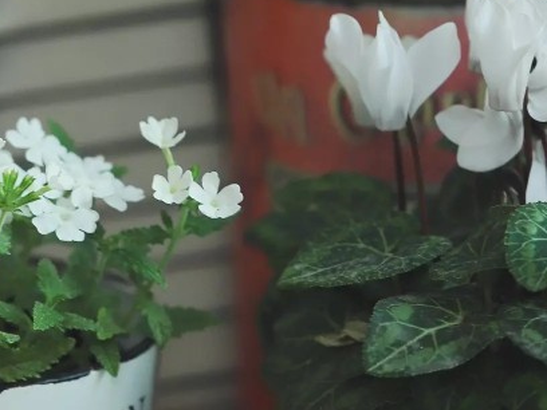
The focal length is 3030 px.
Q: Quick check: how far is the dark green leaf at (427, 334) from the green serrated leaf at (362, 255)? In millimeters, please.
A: roughly 35 mm
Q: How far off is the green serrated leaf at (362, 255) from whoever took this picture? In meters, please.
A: roughly 0.870 m
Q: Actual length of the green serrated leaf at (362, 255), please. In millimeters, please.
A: roughly 49 mm
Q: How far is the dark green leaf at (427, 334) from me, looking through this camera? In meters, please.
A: roughly 0.846 m
